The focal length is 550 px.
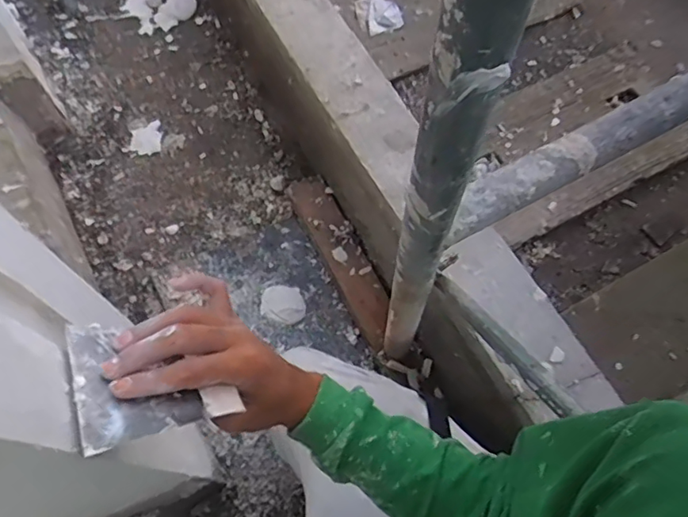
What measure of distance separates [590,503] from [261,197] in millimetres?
852

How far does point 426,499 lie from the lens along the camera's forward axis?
17.52 inches

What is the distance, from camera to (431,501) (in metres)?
0.45

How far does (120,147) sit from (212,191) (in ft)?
0.70

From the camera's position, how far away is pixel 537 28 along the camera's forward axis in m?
1.76

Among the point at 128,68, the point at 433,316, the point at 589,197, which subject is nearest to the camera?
the point at 433,316

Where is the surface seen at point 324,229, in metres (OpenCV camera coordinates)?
(-0.034, -0.051, 0.974)

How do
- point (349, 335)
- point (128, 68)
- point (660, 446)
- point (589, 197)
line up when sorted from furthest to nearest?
point (589, 197), point (128, 68), point (349, 335), point (660, 446)

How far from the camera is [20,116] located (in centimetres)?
96.5

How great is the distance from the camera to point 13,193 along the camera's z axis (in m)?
0.82

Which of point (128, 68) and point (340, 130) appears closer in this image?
point (340, 130)

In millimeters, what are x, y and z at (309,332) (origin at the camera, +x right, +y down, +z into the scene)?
(-58, 126, 940)

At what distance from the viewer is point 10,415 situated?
270 mm

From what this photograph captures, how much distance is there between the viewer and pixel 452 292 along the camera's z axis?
57.6cm

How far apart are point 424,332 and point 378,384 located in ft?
0.65

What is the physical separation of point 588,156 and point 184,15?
3.120 feet

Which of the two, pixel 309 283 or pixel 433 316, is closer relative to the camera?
pixel 433 316

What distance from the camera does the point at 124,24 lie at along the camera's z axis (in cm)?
117.9

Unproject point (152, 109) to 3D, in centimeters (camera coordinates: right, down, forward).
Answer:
(-38.6, -30.1, 111.7)

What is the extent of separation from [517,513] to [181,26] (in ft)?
3.71

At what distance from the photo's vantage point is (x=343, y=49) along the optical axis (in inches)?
34.70

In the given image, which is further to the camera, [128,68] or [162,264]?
[128,68]

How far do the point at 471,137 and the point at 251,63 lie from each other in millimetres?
903
